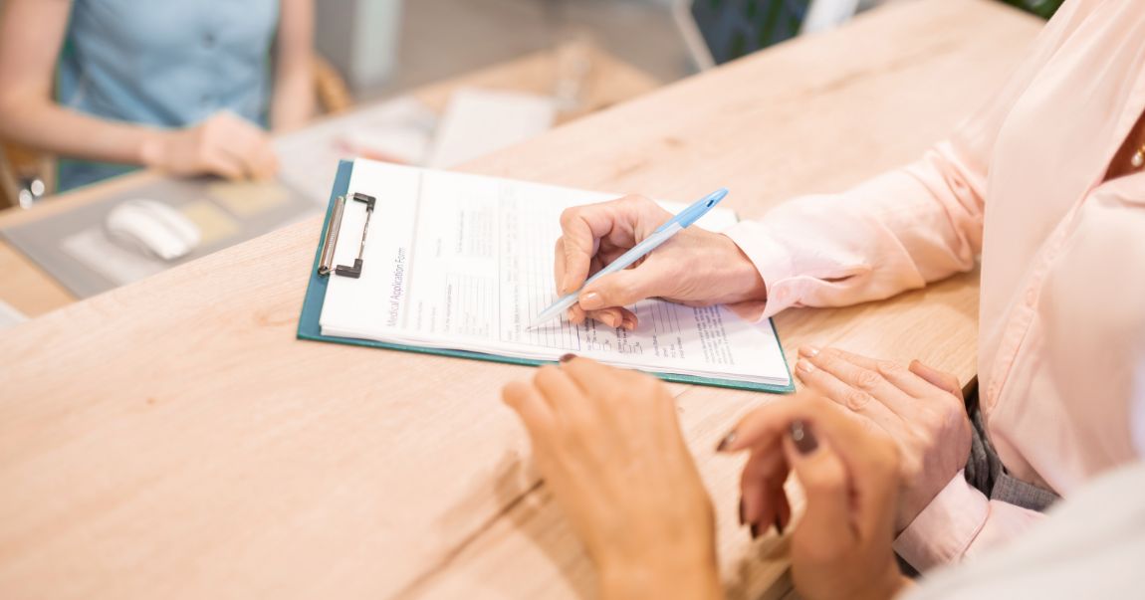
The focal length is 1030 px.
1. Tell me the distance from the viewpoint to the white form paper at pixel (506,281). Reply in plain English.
Along the camera's viewing axis, the white form paper at pixel (506,281) is 60.6cm out.
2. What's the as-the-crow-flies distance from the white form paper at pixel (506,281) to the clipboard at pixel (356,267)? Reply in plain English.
The Euclidean distance from the white form paper at pixel (506,281) to the clipboard at pixel (356,267) measures 8.7cm.
